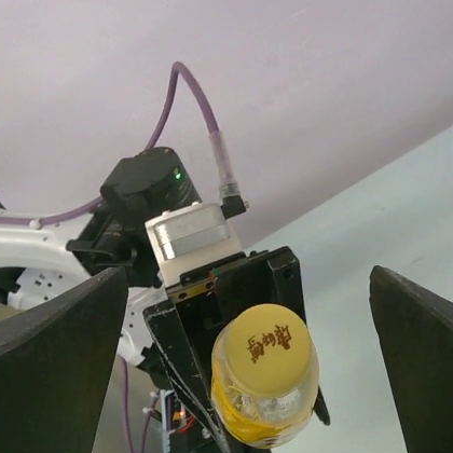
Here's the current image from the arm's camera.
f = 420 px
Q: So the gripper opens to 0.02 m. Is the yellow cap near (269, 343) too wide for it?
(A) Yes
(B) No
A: (A)
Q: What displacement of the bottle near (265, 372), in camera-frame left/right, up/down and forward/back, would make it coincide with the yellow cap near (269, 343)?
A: 0.001 m right, then 0.009 m up, then 0.003 m forward
